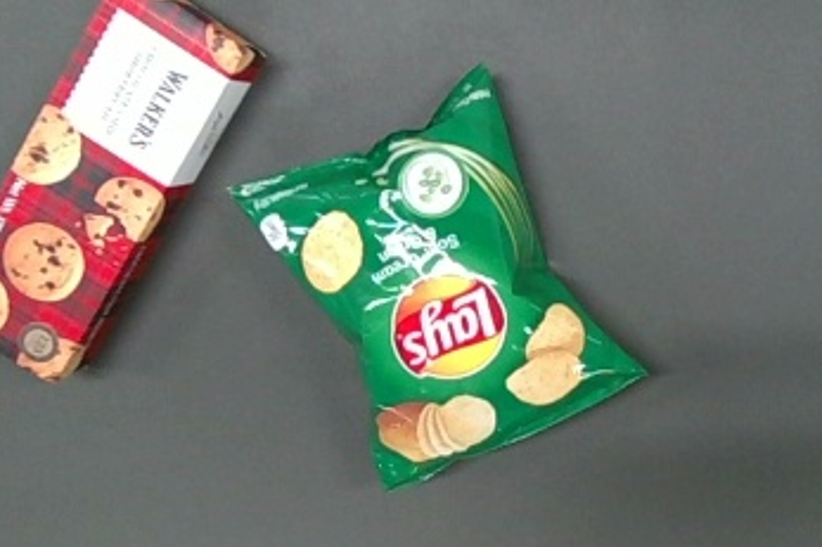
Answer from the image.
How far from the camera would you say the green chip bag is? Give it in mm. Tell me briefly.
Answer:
Close to 494 millimeters.
